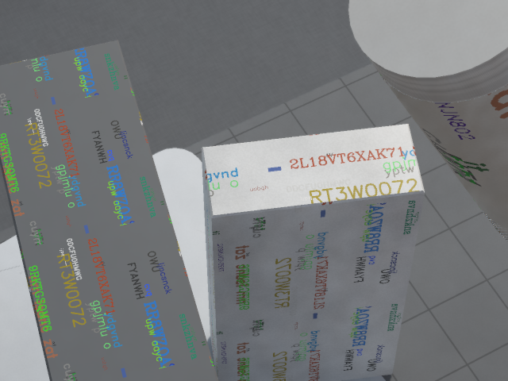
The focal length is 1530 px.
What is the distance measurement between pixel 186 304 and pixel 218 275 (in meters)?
0.17

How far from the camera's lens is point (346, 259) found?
71.1 cm

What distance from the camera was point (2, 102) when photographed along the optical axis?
57.8 cm

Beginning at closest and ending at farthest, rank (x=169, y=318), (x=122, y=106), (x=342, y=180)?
(x=169, y=318), (x=122, y=106), (x=342, y=180)

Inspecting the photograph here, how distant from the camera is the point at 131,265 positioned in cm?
54.0

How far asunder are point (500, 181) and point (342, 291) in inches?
9.89

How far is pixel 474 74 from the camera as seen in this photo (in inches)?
17.28

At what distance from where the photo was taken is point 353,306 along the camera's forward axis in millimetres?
753

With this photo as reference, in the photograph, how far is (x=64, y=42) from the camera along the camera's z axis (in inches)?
76.38

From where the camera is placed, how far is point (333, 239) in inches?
27.33

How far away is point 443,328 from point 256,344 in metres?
0.12

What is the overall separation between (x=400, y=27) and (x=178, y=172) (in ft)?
1.48

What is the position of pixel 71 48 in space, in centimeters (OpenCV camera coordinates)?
(-23.2, -18.0, 193.5)

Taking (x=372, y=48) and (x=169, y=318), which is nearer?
(x=372, y=48)

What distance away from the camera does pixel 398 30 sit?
0.45 metres

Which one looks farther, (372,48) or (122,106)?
(122,106)

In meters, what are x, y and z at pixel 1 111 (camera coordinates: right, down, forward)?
(-0.095, -0.030, 0.576)

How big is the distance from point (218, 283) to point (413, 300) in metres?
0.17

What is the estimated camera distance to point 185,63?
1923mm

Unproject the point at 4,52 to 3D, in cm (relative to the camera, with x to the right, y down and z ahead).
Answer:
(-31.5, -17.4, 193.1)

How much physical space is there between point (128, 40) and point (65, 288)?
1.43 m

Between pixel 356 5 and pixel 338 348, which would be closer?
pixel 356 5

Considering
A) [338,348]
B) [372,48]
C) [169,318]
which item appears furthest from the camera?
[338,348]
